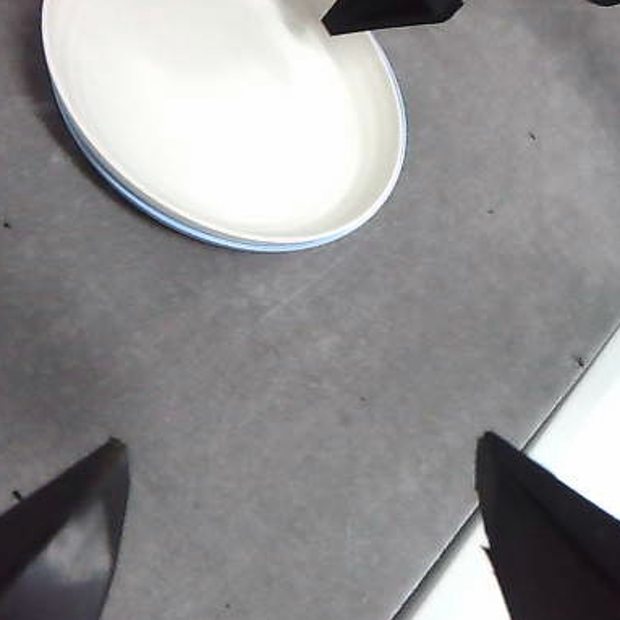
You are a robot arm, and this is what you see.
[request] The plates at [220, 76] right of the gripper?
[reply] no
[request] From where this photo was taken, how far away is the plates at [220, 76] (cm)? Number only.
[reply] 42.0
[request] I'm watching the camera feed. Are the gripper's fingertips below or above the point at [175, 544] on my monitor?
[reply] above
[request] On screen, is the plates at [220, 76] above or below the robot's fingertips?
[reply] above
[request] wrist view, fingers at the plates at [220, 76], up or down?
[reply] up
